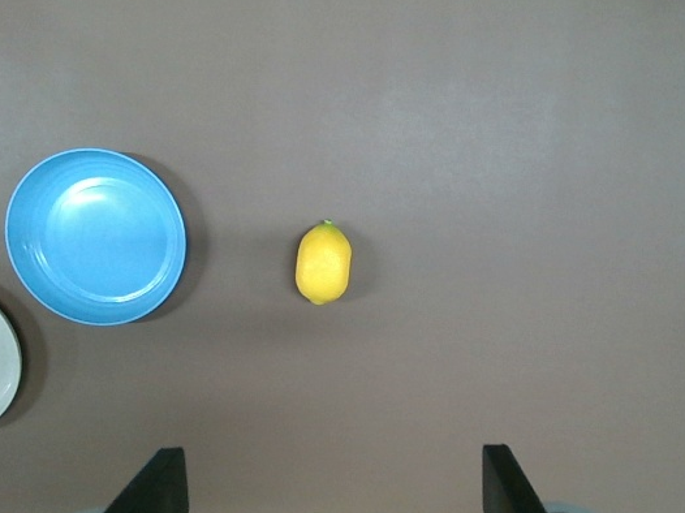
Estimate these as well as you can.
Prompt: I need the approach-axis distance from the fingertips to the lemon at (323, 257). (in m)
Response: 0.372 m

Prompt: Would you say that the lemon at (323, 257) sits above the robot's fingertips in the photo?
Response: yes

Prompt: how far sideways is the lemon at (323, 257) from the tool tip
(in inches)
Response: 1.3 in to the left

